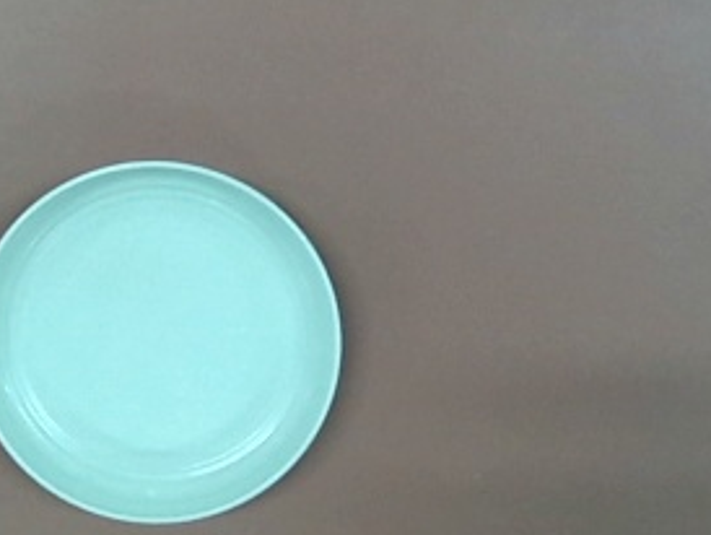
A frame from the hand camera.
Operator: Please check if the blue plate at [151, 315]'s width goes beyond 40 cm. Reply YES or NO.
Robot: NO
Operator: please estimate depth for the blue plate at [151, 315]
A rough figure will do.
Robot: 22 in
